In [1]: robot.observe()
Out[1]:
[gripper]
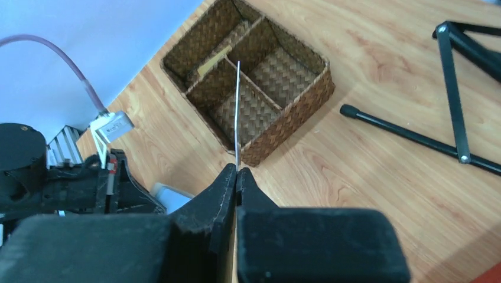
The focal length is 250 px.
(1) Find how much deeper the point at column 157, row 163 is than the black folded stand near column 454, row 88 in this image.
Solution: 21.4 cm
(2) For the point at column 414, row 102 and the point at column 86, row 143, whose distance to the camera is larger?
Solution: The point at column 86, row 143
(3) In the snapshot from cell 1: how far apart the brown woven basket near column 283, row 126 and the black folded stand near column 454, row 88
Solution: 20.9 cm
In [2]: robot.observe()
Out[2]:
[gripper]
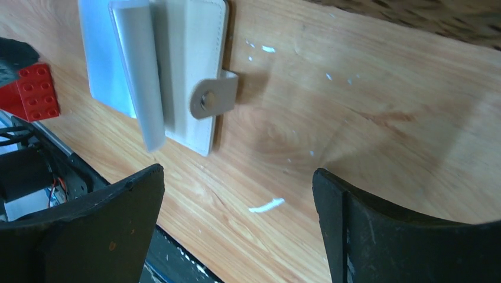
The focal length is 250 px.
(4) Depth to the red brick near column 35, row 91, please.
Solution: 28.6 cm
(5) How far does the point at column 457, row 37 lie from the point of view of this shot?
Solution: 9.9 cm
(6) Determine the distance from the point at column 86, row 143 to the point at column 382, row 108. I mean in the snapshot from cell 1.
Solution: 63.8 cm
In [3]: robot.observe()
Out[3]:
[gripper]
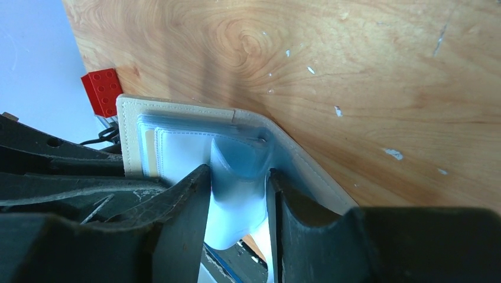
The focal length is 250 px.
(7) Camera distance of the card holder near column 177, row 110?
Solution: 13.0 cm
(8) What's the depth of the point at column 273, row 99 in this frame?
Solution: 13.2 cm
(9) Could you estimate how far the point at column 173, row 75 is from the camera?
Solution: 21.4 cm
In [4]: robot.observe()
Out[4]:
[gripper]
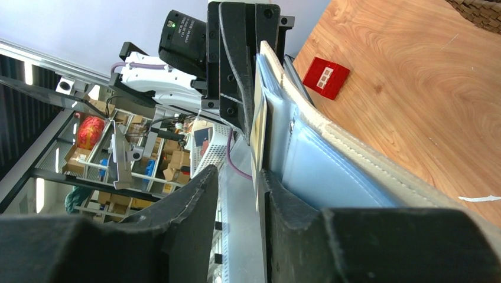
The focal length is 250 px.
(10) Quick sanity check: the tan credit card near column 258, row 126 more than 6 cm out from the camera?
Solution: Yes
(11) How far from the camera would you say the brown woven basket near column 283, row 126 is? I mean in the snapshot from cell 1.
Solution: 37.0 cm
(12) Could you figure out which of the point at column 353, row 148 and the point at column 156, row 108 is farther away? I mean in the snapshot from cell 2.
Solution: The point at column 156, row 108
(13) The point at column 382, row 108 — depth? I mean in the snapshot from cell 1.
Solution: 37.0 cm
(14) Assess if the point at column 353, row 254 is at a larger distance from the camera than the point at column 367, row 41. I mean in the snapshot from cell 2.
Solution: No
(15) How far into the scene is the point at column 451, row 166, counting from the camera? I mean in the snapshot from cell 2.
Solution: 11.6 cm
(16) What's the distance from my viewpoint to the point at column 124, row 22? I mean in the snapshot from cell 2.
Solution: 14.5 cm
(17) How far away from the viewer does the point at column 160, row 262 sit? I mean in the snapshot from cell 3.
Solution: 6.7 cm
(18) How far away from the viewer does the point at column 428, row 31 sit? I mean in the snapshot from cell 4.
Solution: 34.5 cm
